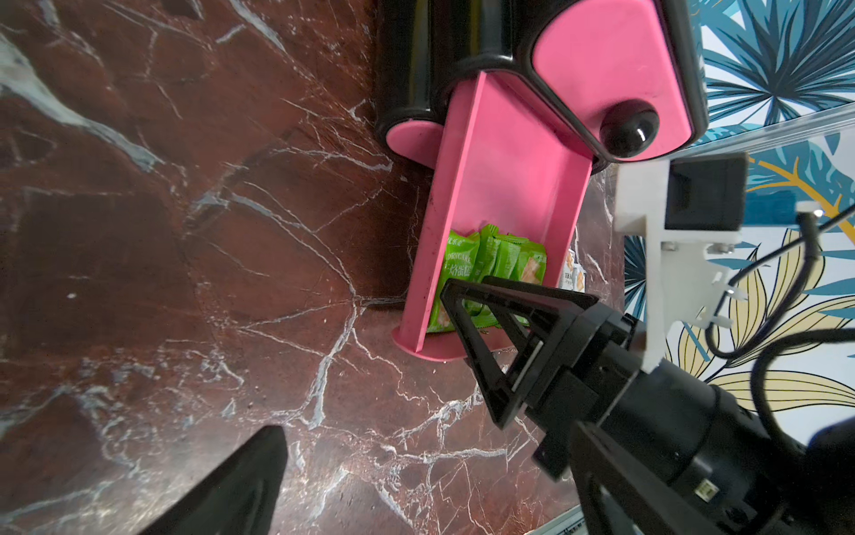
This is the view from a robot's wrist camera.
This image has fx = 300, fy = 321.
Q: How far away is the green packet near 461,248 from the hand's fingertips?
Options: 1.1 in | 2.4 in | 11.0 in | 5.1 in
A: 5.1 in
